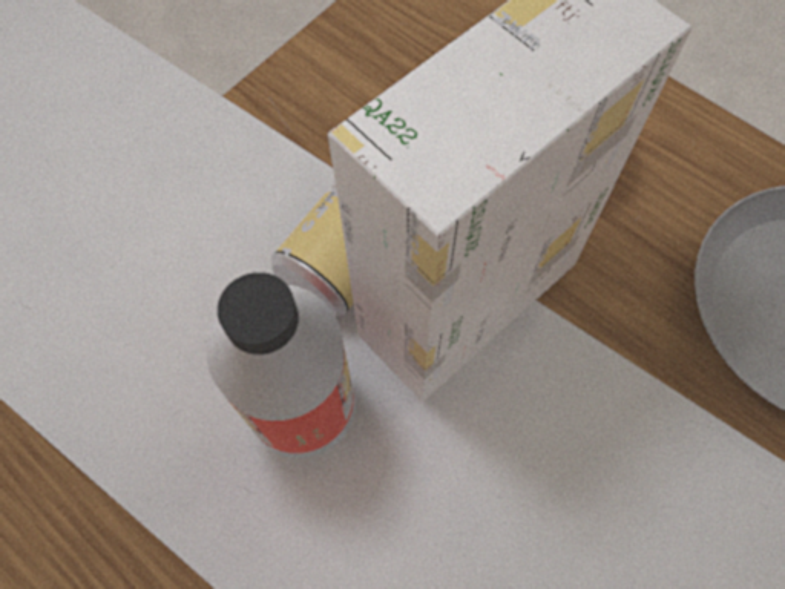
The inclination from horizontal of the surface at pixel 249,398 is 60 deg.
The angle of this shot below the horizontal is 66 deg.
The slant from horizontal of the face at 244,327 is 0 deg.
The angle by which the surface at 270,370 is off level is 59 deg.
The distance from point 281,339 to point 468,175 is 4 inches.
